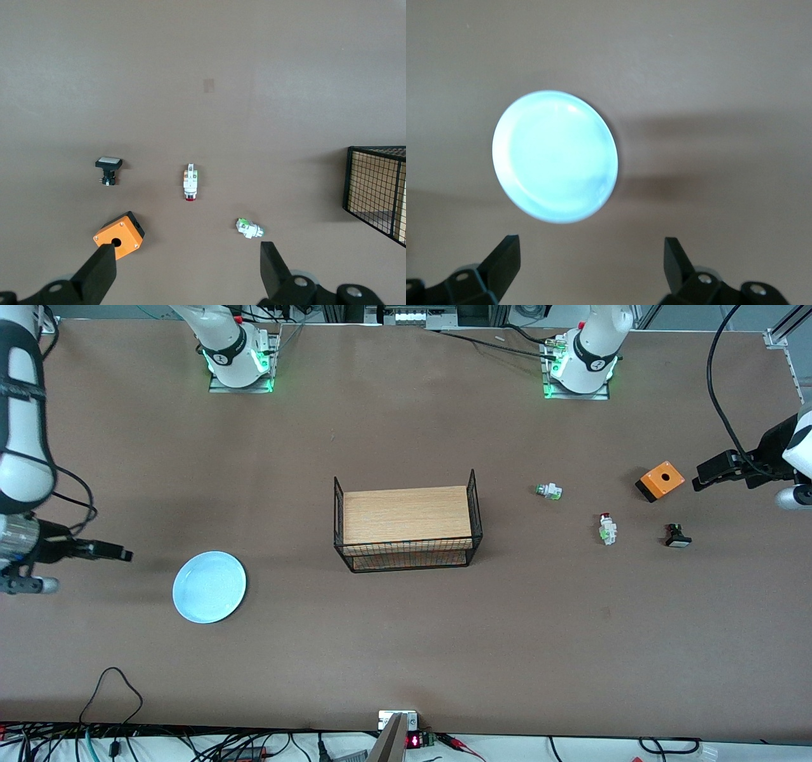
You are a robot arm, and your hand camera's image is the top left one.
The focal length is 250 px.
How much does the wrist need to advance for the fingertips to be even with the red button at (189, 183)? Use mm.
approx. 379 millimetres
